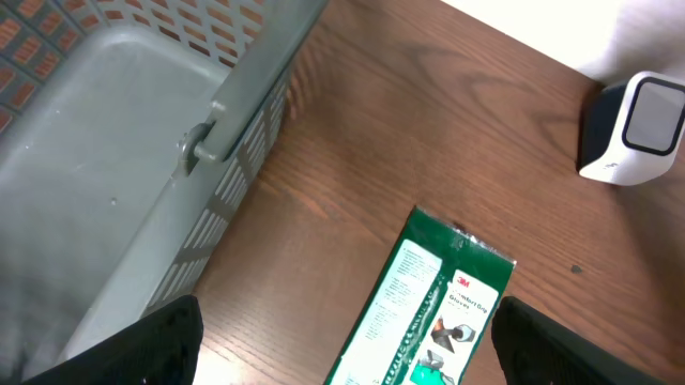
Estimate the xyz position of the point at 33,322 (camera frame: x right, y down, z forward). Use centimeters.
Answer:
(-29.4, 12.3, 32.6)

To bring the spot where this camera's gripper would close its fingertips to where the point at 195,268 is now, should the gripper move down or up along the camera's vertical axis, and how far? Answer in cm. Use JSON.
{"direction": "down", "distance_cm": 2.9}

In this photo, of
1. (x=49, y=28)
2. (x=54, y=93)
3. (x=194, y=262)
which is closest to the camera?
(x=194, y=262)

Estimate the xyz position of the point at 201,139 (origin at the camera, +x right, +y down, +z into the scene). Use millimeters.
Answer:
(-56, -21, 135)

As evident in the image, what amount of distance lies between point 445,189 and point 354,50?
217 millimetres

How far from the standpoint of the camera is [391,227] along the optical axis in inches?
16.43

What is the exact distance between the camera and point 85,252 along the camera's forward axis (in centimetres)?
34.3

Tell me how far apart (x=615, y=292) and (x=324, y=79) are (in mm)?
464

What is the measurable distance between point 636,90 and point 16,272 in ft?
2.265

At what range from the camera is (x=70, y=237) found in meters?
0.343

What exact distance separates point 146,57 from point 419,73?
1.088 feet

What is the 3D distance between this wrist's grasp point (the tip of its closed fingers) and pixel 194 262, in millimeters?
207

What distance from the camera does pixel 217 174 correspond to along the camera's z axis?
13.2cm

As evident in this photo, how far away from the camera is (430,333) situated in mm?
387

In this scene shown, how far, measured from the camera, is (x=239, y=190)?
0.302 meters

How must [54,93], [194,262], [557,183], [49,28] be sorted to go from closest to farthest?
[194,262] → [49,28] → [54,93] → [557,183]

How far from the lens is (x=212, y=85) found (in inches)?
15.47

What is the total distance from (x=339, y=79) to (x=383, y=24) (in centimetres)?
10.7

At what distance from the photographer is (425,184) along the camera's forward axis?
43.4 cm

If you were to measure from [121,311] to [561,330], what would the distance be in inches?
5.23

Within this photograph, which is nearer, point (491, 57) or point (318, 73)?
point (318, 73)

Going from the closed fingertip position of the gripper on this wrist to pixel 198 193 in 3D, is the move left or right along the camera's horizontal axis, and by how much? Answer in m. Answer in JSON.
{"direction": "left", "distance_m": 0.054}

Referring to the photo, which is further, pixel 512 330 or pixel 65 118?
pixel 65 118

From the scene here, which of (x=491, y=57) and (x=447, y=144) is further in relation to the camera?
(x=491, y=57)

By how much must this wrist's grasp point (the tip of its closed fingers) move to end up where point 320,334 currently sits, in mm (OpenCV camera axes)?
(-26, 122, 287)

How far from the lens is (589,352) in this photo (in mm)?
63

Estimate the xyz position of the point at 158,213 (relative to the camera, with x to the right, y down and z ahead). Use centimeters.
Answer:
(-6.8, 0.7, 12.6)
